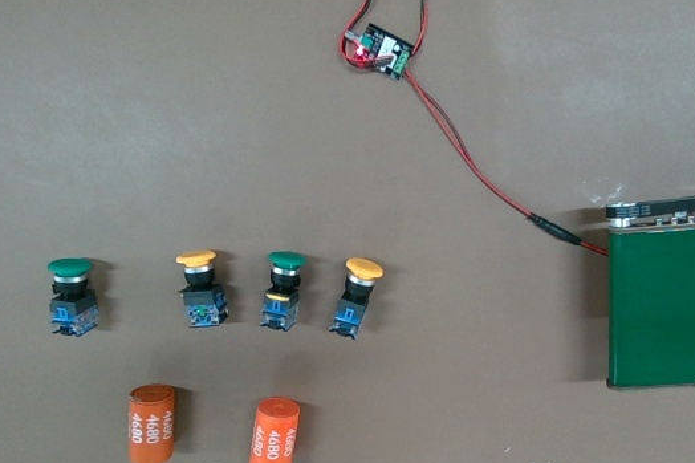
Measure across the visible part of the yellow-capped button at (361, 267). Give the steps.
True size ≈ 3.6 cm
Opposite edges: (348, 261), (379, 276)
Apparent size = √((379 - 348)² + (276 - 261)²) = 34 px
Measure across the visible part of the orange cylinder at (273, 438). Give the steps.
True size ≈ 4.4 cm
Opposite edges: (253, 436), (294, 442)
Apparent size = √((294 - 253)² + (442 - 436)²) = 41 px
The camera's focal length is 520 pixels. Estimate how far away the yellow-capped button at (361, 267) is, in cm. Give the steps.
Depth = focal length × true size / apparent size = 520 × 3.6 / 34 = 55.1 cm
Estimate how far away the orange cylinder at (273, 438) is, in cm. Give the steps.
Depth = focal length × true size / apparent size = 520 × 4.4 / 41 = 55.8 cm
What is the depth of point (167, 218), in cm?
54.6
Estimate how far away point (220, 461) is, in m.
0.611
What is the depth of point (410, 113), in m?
0.511
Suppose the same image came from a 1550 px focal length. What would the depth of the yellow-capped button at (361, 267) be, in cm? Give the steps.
Depth = focal length × true size / apparent size = 1550 × 3.6 / 34 = 164.1 cm
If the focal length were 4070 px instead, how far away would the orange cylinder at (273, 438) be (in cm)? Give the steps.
Depth = focal length × true size / apparent size = 4070 × 4.4 / 41 = 436.8 cm
